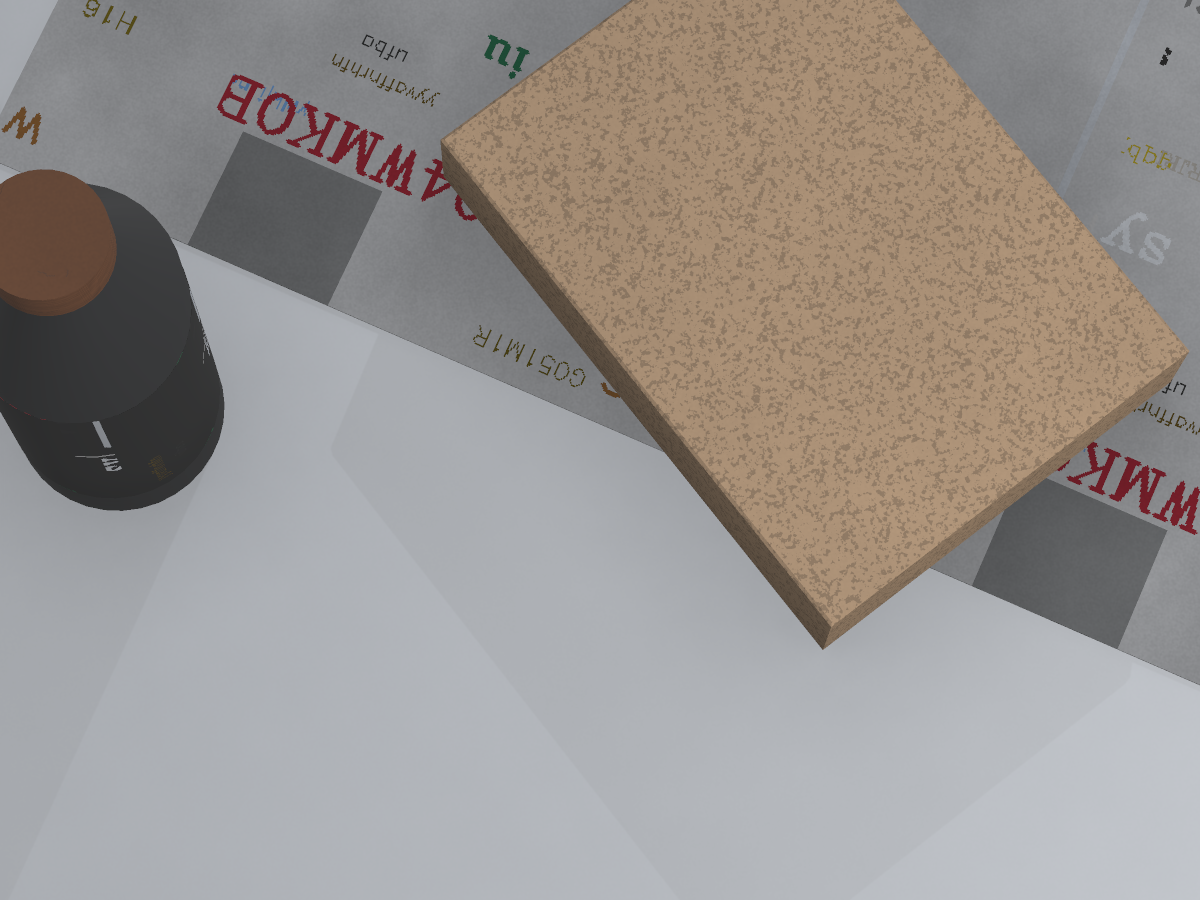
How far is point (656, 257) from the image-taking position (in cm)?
98.2

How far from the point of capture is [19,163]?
1021 mm

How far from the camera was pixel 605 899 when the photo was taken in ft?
3.208

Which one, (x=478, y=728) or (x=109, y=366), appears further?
(x=478, y=728)

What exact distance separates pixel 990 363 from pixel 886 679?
0.280 ft

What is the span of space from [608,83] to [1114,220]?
0.140 meters

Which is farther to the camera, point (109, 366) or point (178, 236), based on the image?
point (178, 236)

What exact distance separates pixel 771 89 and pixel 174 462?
0.587 feet

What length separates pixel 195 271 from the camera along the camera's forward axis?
1.015m

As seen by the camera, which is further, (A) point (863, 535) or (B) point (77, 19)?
(B) point (77, 19)

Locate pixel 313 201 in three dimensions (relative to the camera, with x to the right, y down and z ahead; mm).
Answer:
(-75, -65, 1019)

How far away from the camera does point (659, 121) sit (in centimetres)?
99.1

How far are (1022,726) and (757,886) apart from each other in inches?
3.12

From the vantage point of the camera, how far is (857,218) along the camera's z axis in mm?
985

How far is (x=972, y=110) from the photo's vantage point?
99.2cm

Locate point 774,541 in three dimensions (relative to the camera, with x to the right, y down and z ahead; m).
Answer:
(0.043, 0.023, 0.965)

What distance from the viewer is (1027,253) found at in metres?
0.984

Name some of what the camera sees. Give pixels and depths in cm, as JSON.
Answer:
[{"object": "bottle", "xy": [101, 345], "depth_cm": 88.0}]
